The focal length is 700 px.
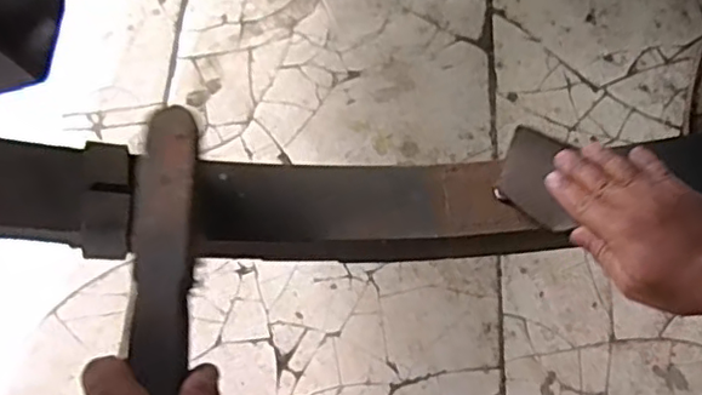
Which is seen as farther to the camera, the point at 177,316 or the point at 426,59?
the point at 426,59

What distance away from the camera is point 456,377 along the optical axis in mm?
692

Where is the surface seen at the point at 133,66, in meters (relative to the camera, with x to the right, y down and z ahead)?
(-0.257, -0.155, 0.946)

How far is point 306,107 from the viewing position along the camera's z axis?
0.877 m

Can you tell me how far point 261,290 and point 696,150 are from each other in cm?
46.8

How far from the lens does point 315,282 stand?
0.768 meters

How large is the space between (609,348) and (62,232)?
19.81 inches

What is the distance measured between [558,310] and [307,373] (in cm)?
27.1

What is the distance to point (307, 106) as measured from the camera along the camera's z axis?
2.883ft

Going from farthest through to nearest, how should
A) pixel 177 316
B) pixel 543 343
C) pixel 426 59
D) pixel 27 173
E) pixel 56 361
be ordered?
pixel 426 59, pixel 56 361, pixel 543 343, pixel 27 173, pixel 177 316

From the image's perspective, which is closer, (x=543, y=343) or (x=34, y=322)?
(x=543, y=343)

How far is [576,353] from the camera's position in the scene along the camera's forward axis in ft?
2.234

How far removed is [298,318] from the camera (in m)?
0.753

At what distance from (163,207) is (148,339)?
8.0 centimetres

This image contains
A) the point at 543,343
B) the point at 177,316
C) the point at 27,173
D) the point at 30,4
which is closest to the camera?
the point at 30,4

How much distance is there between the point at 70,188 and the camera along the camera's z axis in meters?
0.479

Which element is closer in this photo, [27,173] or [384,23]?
[27,173]

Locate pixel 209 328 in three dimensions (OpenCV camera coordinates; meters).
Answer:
(-0.145, 0.142, 0.765)

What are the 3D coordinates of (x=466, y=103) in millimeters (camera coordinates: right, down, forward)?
(142, -111, 847)

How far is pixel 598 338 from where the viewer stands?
2.239 feet

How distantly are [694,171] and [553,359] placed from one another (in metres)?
0.251

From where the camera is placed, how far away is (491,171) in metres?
0.517

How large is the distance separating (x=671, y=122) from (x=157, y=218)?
24.05 inches
